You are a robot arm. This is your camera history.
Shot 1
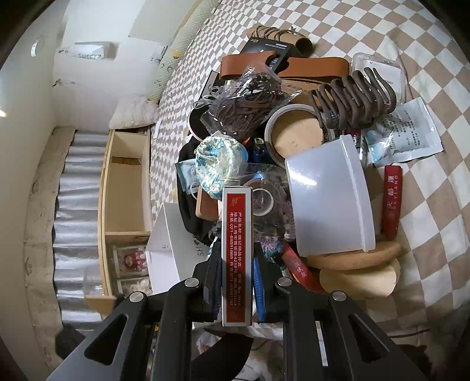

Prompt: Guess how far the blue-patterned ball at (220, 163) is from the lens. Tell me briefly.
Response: About 9.3 inches from the camera.

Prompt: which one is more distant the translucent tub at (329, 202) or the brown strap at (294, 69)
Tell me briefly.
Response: It would be the brown strap.

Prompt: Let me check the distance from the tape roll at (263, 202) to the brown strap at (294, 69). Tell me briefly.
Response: It's about 7.4 inches.

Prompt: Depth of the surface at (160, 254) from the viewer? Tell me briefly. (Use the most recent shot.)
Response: I'd estimate 23.0 inches.

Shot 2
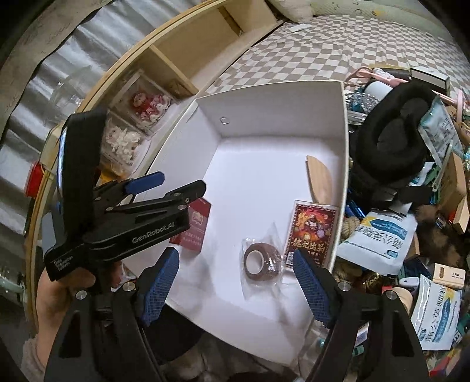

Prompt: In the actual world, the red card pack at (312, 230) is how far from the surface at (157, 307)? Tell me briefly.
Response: It comes to 7.1 inches.

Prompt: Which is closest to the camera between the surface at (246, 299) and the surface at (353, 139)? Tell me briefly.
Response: Pretty sure it's the surface at (353, 139).

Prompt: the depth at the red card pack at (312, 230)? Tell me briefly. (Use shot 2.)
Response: Roughly 7.8 inches.

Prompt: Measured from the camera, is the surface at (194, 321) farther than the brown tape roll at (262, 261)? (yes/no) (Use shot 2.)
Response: No

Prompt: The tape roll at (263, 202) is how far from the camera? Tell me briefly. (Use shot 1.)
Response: Approximately 7.2 inches.

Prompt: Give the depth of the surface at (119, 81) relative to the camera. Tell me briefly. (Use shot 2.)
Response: Its depth is about 14.9 inches.

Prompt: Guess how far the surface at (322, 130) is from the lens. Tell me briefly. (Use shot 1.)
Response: Approximately 7.0 inches.

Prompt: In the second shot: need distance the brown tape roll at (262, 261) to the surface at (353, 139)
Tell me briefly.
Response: roughly 7.1 inches

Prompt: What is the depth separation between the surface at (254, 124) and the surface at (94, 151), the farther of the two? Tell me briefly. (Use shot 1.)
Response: The surface at (94, 151) is farther by 33.3 inches.

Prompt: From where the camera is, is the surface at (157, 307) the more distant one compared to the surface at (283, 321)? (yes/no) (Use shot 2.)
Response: No

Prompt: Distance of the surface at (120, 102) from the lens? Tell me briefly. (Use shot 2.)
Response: Depth: 17.2 inches.

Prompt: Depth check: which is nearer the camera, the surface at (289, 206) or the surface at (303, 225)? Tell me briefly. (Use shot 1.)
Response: The surface at (303, 225), it seems.

